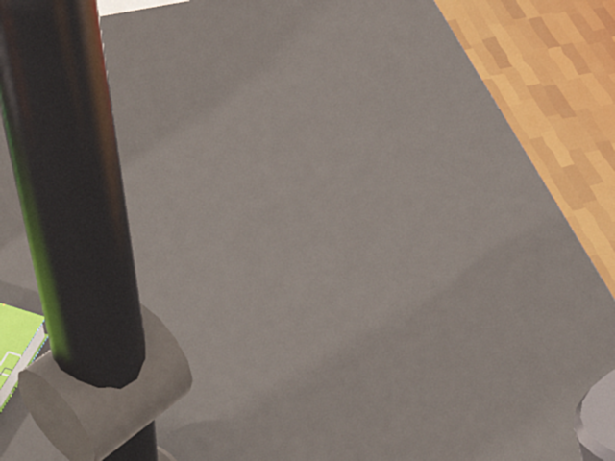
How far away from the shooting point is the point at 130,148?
0.960 metres

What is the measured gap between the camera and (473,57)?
225.8cm

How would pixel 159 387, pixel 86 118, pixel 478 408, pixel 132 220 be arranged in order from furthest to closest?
1. pixel 132 220
2. pixel 478 408
3. pixel 159 387
4. pixel 86 118

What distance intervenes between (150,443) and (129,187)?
0.278m

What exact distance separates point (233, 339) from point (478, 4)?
1.590 meters

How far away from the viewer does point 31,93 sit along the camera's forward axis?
1.708ft

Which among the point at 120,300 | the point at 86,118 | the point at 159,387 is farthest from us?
the point at 159,387

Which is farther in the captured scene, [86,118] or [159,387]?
[159,387]

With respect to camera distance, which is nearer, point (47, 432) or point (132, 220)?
point (47, 432)

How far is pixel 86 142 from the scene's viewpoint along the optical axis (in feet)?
1.780

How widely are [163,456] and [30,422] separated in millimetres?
98

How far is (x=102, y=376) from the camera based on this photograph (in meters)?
0.634

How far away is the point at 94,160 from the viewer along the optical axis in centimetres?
55.1

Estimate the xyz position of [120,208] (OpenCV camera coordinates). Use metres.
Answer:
(-0.076, -0.009, 0.582)

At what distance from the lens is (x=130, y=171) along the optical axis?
3.101ft

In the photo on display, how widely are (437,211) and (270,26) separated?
0.703 ft

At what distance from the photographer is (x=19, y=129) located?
0.536 m

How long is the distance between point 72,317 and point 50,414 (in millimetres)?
70

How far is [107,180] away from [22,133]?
4.1 centimetres

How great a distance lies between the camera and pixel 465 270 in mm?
895

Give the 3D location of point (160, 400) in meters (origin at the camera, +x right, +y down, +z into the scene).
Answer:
(-0.067, 0.078, 0.661)

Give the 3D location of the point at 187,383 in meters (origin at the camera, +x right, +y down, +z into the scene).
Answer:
(-0.056, 0.071, 0.670)

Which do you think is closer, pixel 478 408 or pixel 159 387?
pixel 159 387
